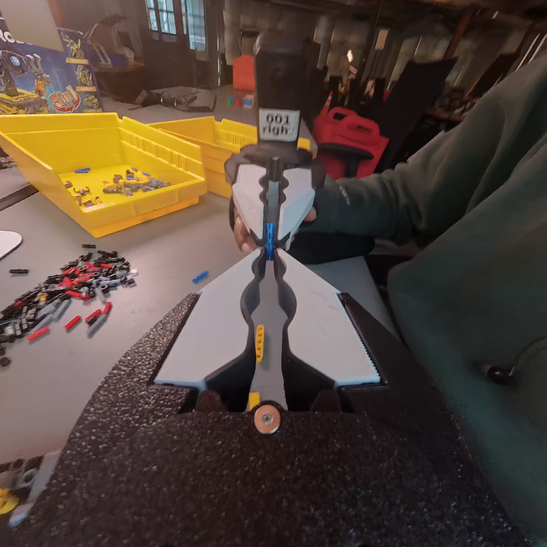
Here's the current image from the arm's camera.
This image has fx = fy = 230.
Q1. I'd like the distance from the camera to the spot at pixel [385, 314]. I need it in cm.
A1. 29.3 centimetres

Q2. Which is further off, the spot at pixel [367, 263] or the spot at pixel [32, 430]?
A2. the spot at pixel [367, 263]

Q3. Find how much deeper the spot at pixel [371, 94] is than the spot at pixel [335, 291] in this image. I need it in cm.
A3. 387.6 centimetres

